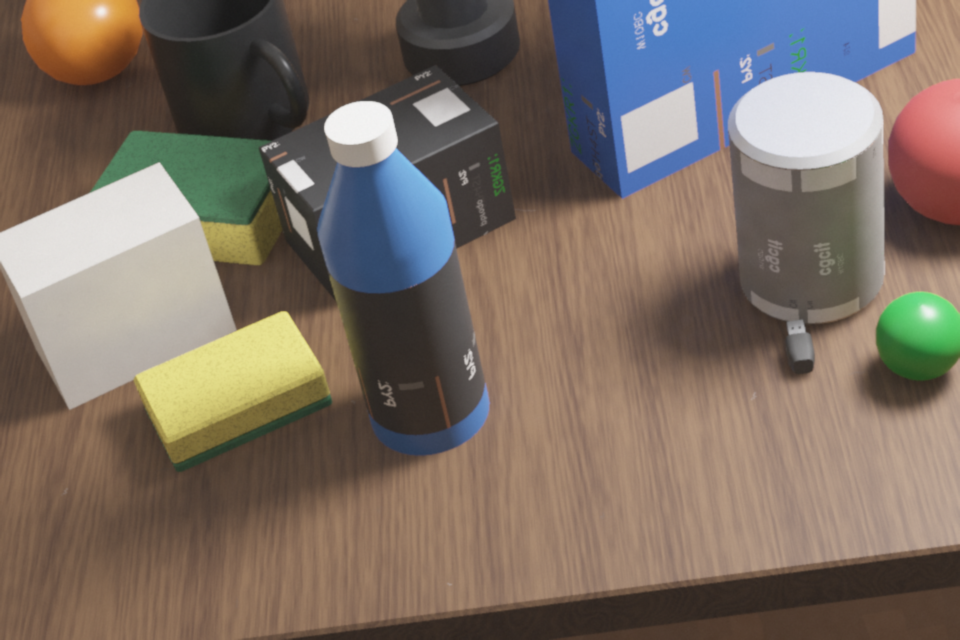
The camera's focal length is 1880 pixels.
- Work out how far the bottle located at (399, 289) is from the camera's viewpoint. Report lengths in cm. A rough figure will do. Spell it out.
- eighty-six centimetres
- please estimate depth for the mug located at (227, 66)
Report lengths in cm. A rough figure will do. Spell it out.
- one hundred ten centimetres
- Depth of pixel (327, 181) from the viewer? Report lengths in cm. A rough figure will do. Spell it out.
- ninety-nine centimetres
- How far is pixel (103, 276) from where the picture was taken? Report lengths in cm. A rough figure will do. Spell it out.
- ninety-six centimetres
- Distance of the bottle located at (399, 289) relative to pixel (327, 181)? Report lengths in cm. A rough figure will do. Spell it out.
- fifteen centimetres
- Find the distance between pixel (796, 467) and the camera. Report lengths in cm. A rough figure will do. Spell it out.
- eighty-nine centimetres
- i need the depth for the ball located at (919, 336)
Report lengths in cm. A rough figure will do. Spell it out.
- eighty-nine centimetres
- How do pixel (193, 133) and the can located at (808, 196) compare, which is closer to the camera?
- the can located at (808, 196)
